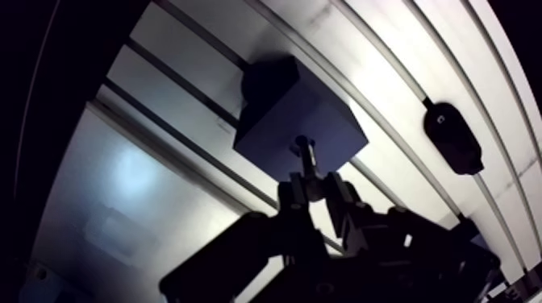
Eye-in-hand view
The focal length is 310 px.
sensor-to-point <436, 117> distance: 10.9 in
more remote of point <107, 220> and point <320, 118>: Point <107, 220>
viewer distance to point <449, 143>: 10.4 in
